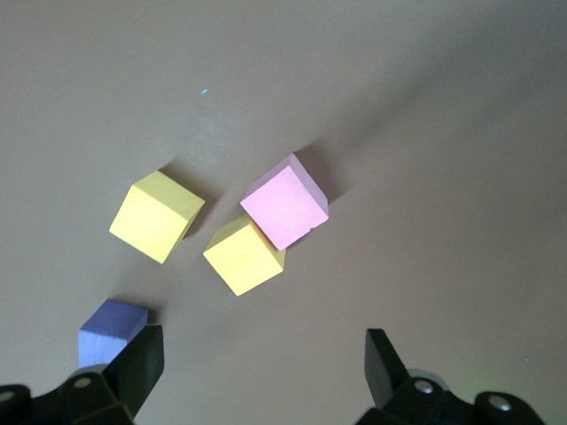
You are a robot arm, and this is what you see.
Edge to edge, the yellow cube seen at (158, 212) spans 6.7 cm.
